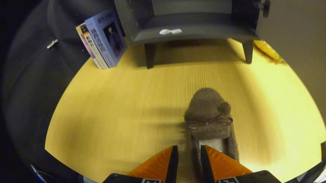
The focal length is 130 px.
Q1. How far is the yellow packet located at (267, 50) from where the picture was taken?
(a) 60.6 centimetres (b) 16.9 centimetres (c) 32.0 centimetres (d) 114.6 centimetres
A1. (c)

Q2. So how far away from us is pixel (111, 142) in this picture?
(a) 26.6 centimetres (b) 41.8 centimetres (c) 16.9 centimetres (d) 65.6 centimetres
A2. (a)

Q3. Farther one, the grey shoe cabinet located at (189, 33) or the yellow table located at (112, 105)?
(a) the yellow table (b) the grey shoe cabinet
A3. (a)

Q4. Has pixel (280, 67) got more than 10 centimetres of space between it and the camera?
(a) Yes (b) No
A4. (a)

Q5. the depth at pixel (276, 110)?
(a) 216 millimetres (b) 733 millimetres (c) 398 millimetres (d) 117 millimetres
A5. (a)

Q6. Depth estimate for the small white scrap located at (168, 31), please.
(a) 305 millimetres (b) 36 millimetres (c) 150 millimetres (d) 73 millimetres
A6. (a)

